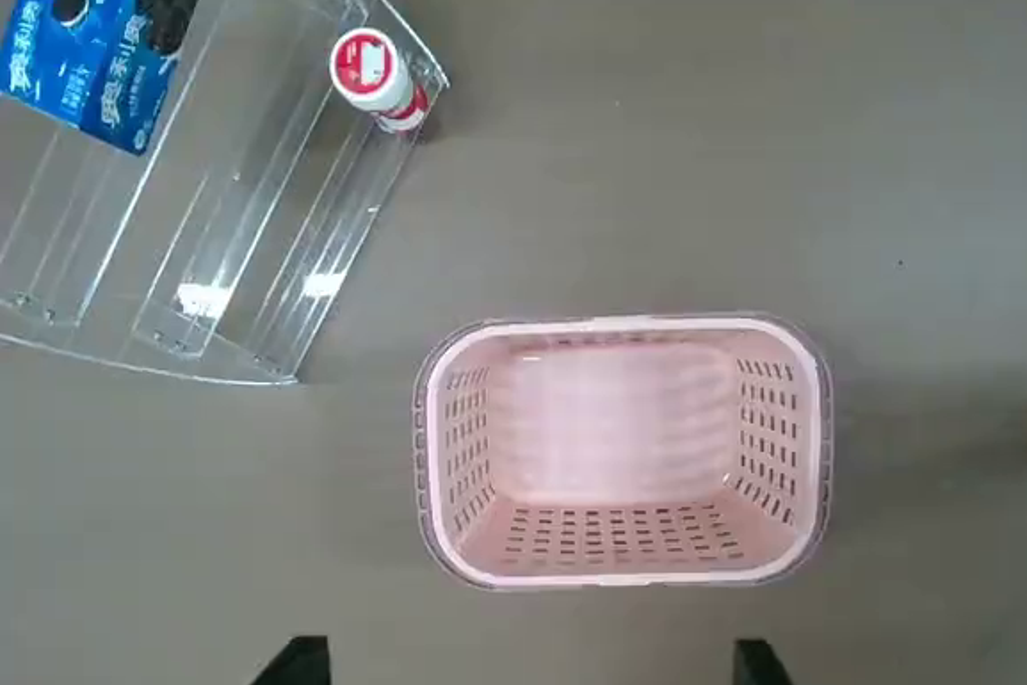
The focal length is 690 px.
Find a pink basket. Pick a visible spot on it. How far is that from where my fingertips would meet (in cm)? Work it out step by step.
Where the fingertips would meet: pixel (536, 650), depth ≈ 15.6 cm
Pink basket: pixel (634, 451), depth ≈ 66.9 cm
Ahead = object depth - fingertip depth = 66.9 - 15.6 = 51.3 cm
Right of the fingertips ≈ 6.8 cm
Down from the fingertips ≈ -2.7 cm
Straight-line distance = sqrt(ahead^2 + right^2 + down^2) = sqrt(51.3^2 + 6.8^2 + (-2.7)^2) = 51.8 cm
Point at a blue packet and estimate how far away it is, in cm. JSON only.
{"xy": [89, 56], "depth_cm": 38.3}
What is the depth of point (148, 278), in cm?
64.9
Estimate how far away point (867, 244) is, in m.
0.646
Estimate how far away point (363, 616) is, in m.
0.701
